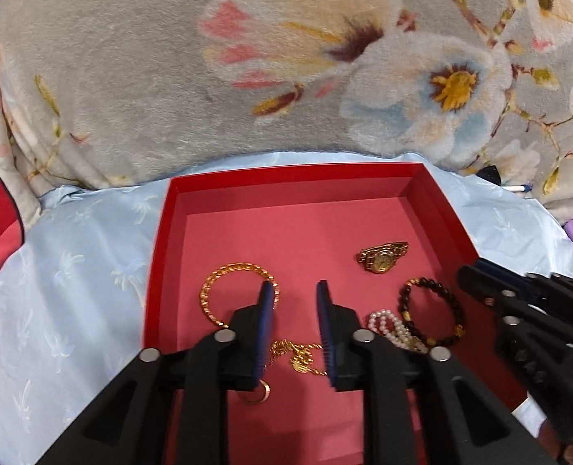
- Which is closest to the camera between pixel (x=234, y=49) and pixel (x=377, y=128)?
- Pixel (x=234, y=49)
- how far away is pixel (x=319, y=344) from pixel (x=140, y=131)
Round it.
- 29 centimeters
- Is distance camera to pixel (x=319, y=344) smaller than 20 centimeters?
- Yes
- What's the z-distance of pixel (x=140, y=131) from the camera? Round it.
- 24 centimeters
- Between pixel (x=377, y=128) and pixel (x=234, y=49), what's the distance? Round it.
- 18 centimeters
